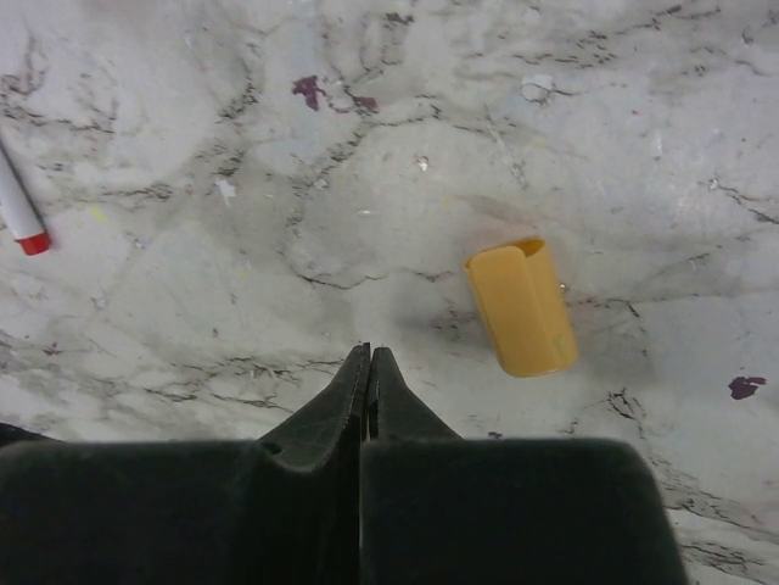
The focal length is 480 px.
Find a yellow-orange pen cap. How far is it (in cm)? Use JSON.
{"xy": [515, 285], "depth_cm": 12.6}
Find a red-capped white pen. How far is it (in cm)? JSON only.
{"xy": [17, 212], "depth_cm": 18.4}
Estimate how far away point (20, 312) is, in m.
0.230
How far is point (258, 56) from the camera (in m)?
0.133
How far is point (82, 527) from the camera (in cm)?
3.1
